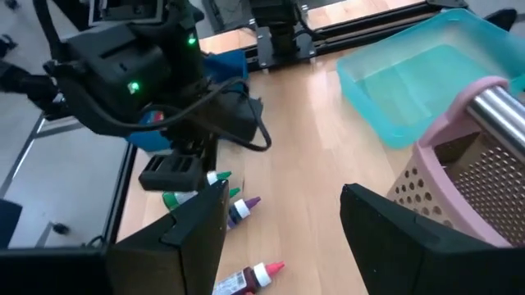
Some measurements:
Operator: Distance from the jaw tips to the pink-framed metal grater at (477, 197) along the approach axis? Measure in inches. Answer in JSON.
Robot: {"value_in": 6.5}
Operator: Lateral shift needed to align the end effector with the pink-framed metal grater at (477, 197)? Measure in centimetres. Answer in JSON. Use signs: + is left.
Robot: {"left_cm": -23.4}
